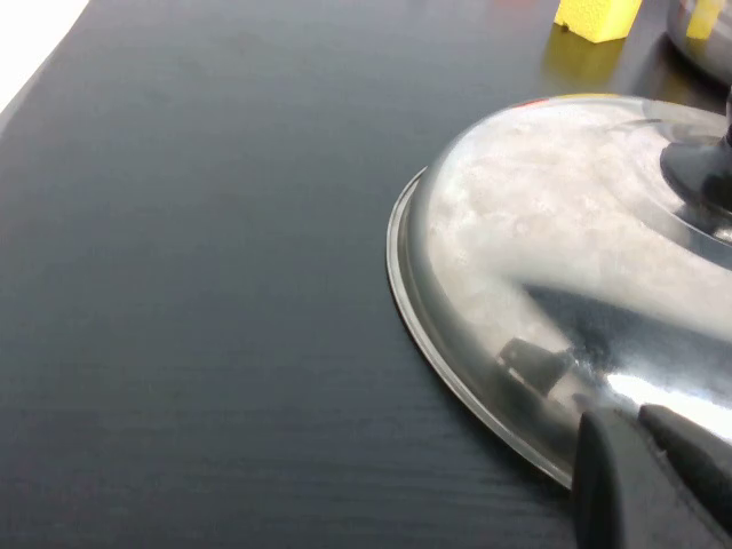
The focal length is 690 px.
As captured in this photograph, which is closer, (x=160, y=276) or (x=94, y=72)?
(x=160, y=276)

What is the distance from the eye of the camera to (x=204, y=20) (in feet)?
1.210

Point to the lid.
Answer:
(549, 229)

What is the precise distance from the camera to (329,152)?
0.285m

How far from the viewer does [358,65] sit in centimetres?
35.6

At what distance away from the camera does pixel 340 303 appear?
215 mm

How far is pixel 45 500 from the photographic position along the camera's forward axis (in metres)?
0.151

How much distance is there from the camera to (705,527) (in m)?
0.076

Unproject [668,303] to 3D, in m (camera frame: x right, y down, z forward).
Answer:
(0.082, 0.005, 0.186)

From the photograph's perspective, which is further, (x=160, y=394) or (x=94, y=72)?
(x=94, y=72)

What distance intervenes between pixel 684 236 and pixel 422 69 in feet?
0.645

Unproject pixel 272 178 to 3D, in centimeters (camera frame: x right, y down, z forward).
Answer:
(-3.4, -4.0, 26.4)

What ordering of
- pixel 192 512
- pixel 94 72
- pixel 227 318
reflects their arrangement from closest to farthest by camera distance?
pixel 192 512 → pixel 227 318 → pixel 94 72

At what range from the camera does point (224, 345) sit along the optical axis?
0.194 meters

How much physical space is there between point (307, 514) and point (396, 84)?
244 mm

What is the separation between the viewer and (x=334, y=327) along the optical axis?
20.7cm

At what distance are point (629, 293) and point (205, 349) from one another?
0.384 ft

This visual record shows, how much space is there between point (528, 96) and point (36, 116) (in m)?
0.234
